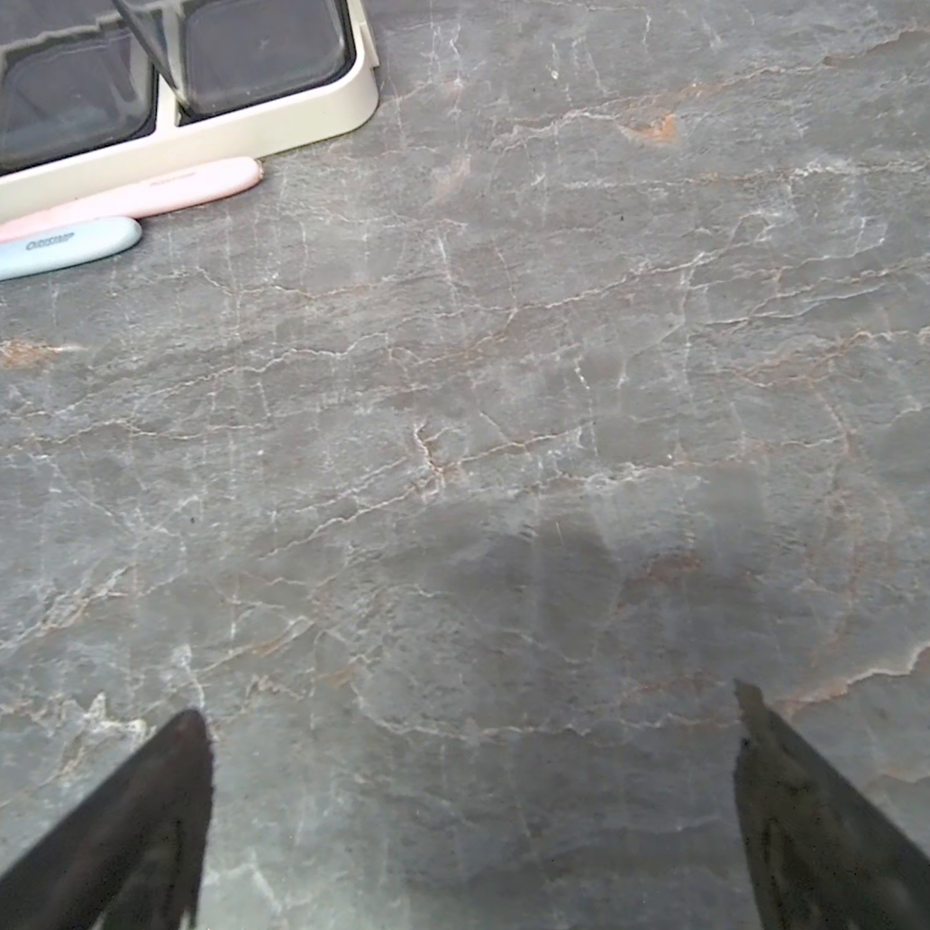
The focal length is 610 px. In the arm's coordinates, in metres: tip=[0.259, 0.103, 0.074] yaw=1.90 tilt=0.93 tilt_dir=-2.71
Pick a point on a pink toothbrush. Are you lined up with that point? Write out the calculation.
Pink toothbrush: at (125, 201)
Where the gripper would land, going straight down: (505, 743)
Gap right in the picture ≈ -0.140 m
Gap up in the picture ≈ 0.169 m
Picture right, in the arm's axes = (cos(yaw), sin(yaw)) = (cos(1.90), sin(1.90)) = (-0.323, 0.946)
Picture up, in the arm's axes = (-sin(yaw), cos(yaw)) = (-0.946, -0.323)
Move = gap right × picture right + gap up × picture up = -0.140 × (-0.323, 0.946) + 0.169 × (-0.946, -0.323) = (-0.115, -0.187) m
New position = tip + move = (0.259, 0.103) + (-0.115, -0.187) = (0.144, -0.084) m
Length of the move = √((-0.115)² + (-0.187)²) = 0.220 m
Lined up (within 0.02 m)? 0.220 ≥ 0.02, so no
